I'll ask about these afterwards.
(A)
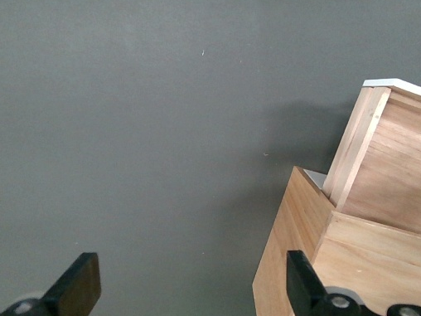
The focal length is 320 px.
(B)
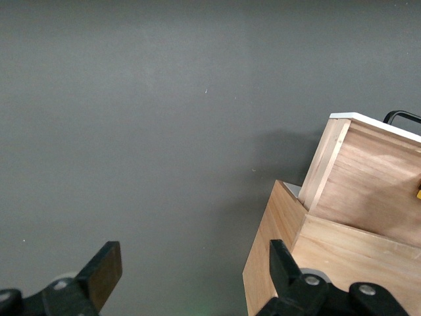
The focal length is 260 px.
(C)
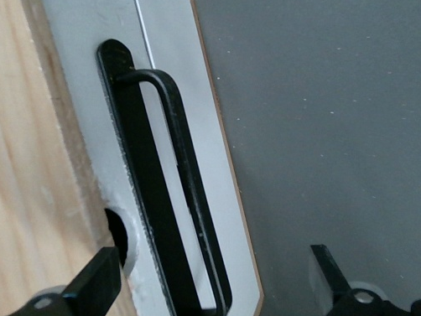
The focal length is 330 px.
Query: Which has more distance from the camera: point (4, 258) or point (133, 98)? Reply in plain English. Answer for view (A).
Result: Point (4, 258), it's more distant.
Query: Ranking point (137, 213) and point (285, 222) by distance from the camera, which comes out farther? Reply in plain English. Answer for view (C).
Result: It would be point (285, 222).
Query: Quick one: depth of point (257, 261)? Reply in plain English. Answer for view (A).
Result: Looks like 0.634 m.
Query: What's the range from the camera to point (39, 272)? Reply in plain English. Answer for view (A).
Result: Maybe 0.658 m.
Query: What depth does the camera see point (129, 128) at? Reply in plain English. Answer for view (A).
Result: Depth: 0.573 m.
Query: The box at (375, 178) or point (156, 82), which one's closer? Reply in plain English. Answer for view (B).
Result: The box at (375, 178), I think.
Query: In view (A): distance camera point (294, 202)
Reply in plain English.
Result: 0.527 m, roughly.
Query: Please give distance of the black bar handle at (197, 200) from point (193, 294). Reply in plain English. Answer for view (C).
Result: ~0.077 m
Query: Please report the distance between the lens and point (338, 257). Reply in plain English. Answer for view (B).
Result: It's roughly 0.393 m from the lens.
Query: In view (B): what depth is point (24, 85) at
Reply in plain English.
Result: I'd estimate 0.562 m.
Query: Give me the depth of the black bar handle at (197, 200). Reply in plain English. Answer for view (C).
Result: About 0.194 m.
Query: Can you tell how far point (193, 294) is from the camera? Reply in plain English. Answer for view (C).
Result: Depth: 0.228 m.
